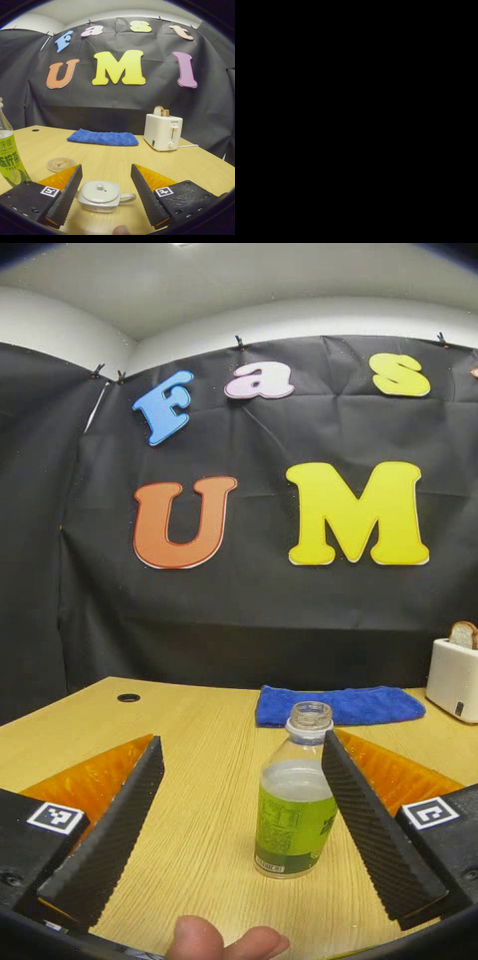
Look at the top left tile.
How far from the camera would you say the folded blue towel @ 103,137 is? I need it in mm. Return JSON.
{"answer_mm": 515}
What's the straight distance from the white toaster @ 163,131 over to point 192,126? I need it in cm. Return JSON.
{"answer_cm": 36.1}
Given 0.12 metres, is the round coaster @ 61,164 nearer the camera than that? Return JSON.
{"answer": false}
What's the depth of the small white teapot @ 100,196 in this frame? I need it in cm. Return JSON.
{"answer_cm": 9.4}
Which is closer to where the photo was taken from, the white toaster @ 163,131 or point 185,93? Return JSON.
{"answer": "white toaster @ 163,131"}
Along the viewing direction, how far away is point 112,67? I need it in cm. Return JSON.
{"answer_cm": 63.6}
